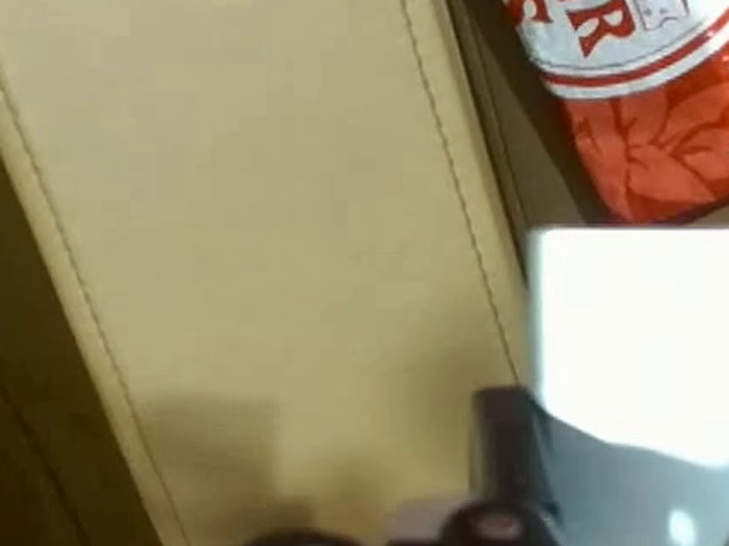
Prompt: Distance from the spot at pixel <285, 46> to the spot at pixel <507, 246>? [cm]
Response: Somewhere around 6.6cm.

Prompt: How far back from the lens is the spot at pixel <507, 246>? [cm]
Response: About 28.6cm from the camera.

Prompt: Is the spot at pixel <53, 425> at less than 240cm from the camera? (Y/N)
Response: Y

